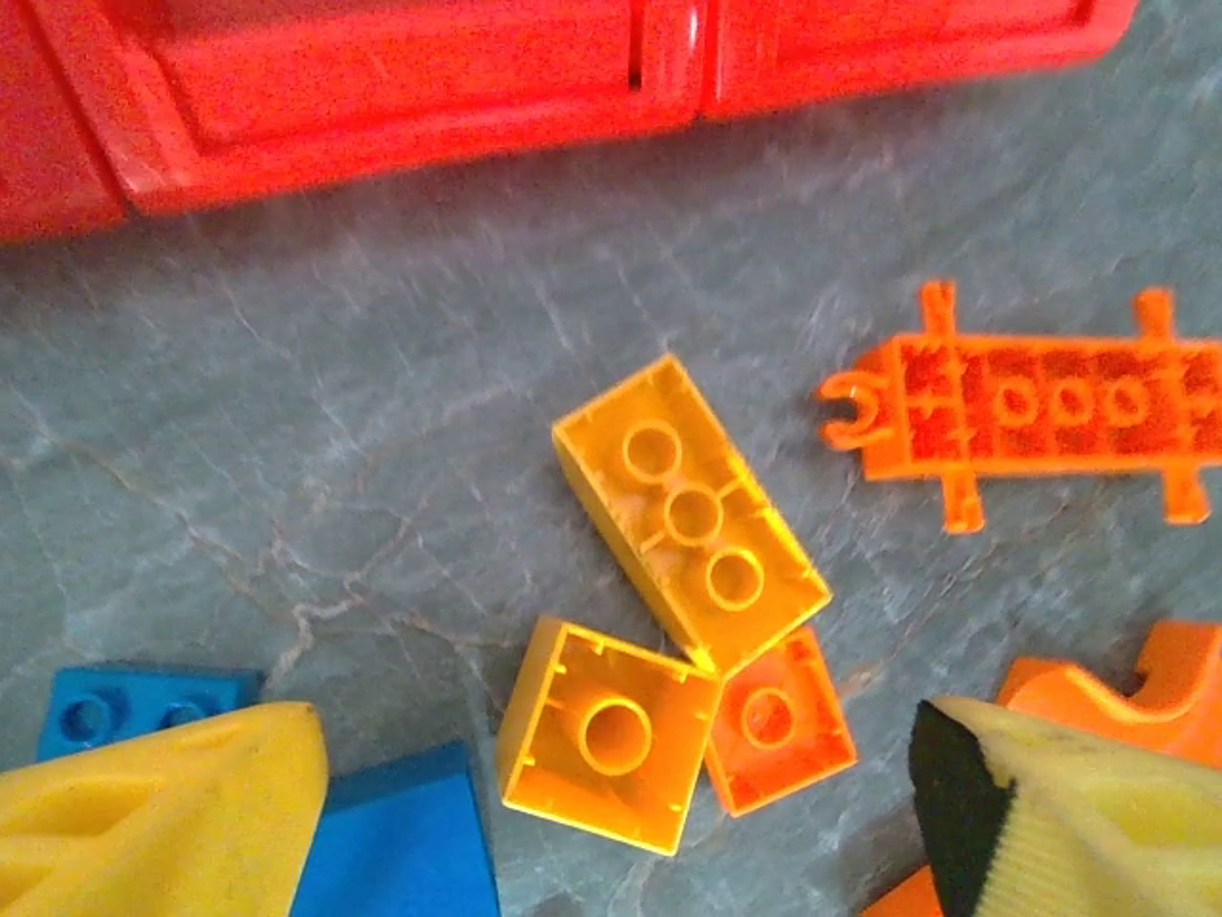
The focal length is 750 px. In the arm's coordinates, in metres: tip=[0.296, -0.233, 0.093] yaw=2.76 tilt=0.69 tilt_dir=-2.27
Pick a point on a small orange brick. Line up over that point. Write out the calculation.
Small orange brick: pixel (781, 717)
Going straight down, the gripper lands at: (553, 698)
Gap right in the image ≈ 0.057 m
Gap up in the image ≈ -0.010 m
Image right, in the arm's axes = (cos(yaw), sin(yaw)) = (cos(2.76), sin(2.76)) = (-0.928, 0.372)
Image up, in the arm's axes = (-sin(yaw), cos(yaw)) = (-0.372, -0.928)
Move = gap right × image right + gap up × image up = 0.057 × (-0.928, 0.372) + (-0.010) × (-0.372, -0.928) = (-0.049, 0.030) m
New position = tip + move = (0.296, -0.233) + (-0.049, 0.030) = (0.247, -0.203) m
Length of the move = √((-0.049)² + 0.030²) = 0.057 m
Lined up before the move (within 0.02 m)? 0.057 ≥ 0.02, so no
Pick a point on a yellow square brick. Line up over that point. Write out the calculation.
Yellow square brick: pixel (611, 730)
Going straight down, the gripper lands at: (553, 698)
Gap right in the image ≈ 0.012 m
Gap up in the image ≈ -0.007 m
Image right, in the arm's axes = (cos(yaw), sin(yaw)) = (cos(2.76), sin(2.76)) = (-0.928, 0.372)
Image up, in the arm's axes = (-sin(yaw), cos(yaw)) = (-0.372, -0.928)
Move = gap right × image right + gap up × image up = 0.012 × (-0.928, 0.372) + (-0.007) × (-0.372, -0.928) = (-0.009, 0.011) m
New position = tip + move = (0.296, -0.233) + (-0.009, 0.011) = (0.287, -0.222) m
Length of the move = √((-0.009)² + 0.011²) = 0.014 m
Lined up before the move (within 0.02 m)? 0.014 < 0.02, so yes
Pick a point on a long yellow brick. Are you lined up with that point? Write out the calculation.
Long yellow brick: pixel (692, 512)
Going straight down, the gripper lands at: (553, 698)
Gap right in the image ≈ 0.033 m
Gap up in the image ≈ 0.036 m
Image right, in the arm's axes = (cos(yaw), sin(yaw)) = (cos(2.76), sin(2.76)) = (-0.928, 0.372)
Image up, in the arm's axes = (-sin(yaw), cos(yaw)) = (-0.372, -0.928)
Move = gap right × image right + gap up × image up = 0.033 × (-0.928, 0.372) + 0.036 × (-0.372, -0.928) = (-0.044, -0.021) m
New position = tip + move = (0.296, -0.233) + (-0.044, -0.021) = (0.252, -0.254) m
Length of the move = √((-0.044)² + (-0.021)²) = 0.049 m
Lined up (within 0.02 m)? 0.049 ≥ 0.02, so no
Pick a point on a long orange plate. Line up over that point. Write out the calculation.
Long orange plate: pixel (1041, 405)
Going straight down, the gripper lands at: (553, 698)
Gap right in the image ≈ 0.124 m
Gap up in the image ≈ 0.063 m
Image right, in the arm's axes = (cos(yaw), sin(yaw)) = (cos(2.76), sin(2.76)) = (-0.928, 0.372)
Image up, in the arm's axes = (-sin(yaw), cos(yaw)) = (-0.372, -0.928)
Move = gap right × image right + gap up × image up = 0.124 × (-0.928, 0.372) + 0.063 × (-0.372, -0.928) = (-0.139, -0.012) m
New position = tip + move = (0.296, -0.233) + (-0.139, -0.012) = (0.157, -0.245) m
Length of the move = √((-0.139)² + (-0.012)²) = 0.140 m
Lined up before the move (within 0.02 m)? 0.140 ≥ 0.02, so no
